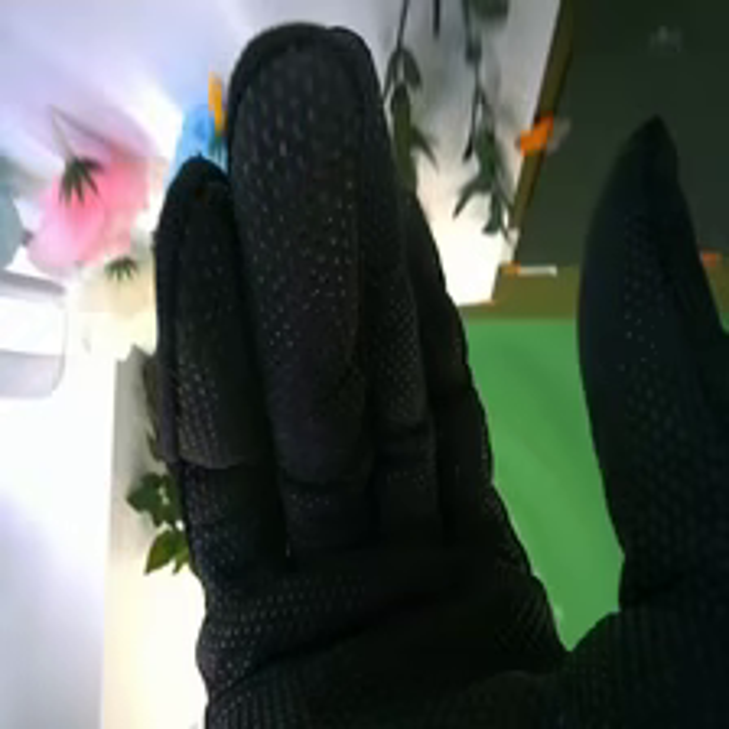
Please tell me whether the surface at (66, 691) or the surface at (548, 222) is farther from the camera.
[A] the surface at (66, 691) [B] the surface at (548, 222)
A
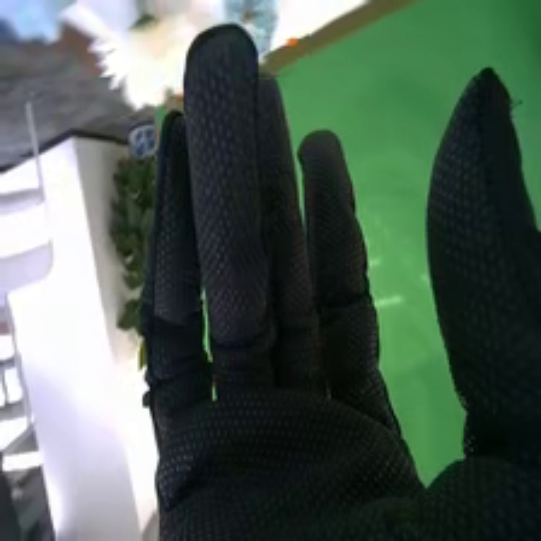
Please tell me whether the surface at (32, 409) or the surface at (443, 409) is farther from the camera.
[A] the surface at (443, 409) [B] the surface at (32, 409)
B
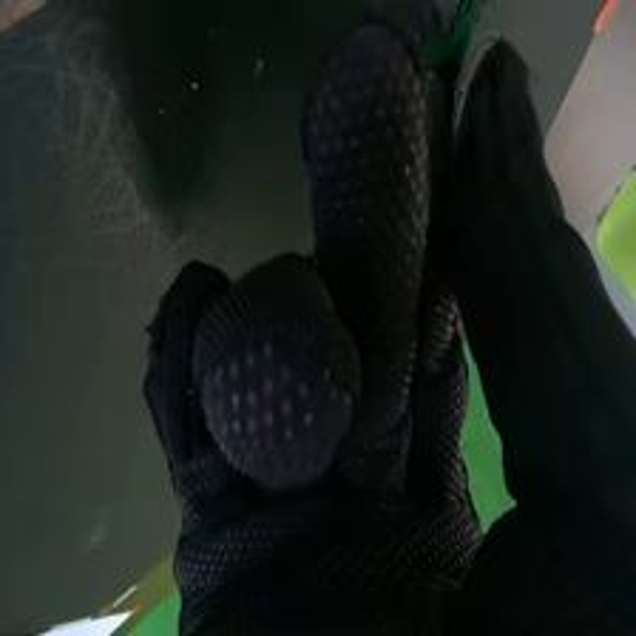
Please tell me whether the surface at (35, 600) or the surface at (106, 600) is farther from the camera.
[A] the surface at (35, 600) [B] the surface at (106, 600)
B
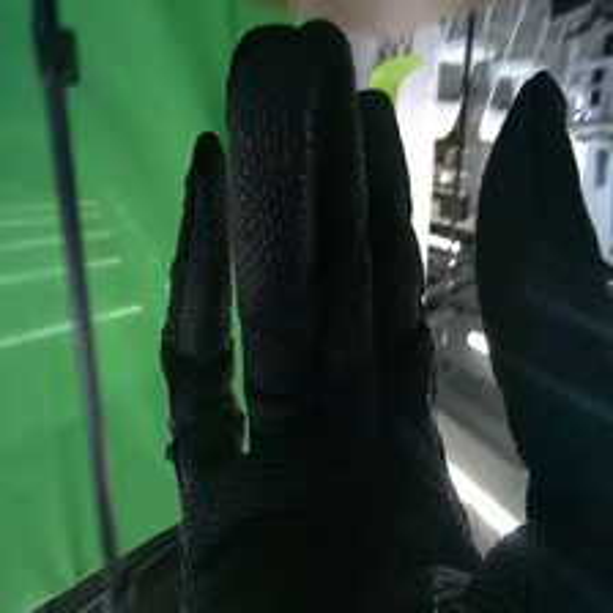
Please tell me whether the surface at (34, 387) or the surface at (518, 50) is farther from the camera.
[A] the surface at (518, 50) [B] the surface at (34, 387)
A
